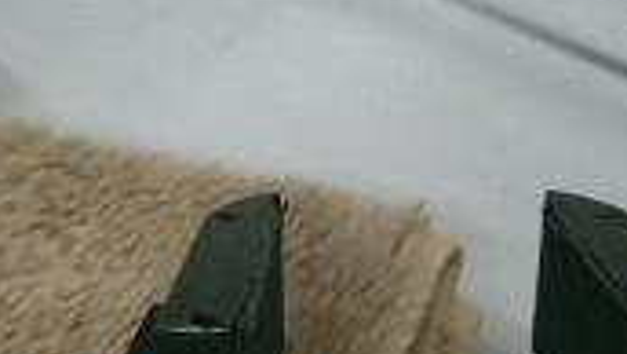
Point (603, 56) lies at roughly 15.5 centimeters from the camera.
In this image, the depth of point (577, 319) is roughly 8.3 centimeters.
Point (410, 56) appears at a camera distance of 16.3 centimeters.
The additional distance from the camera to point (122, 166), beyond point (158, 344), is 7.0 centimeters.
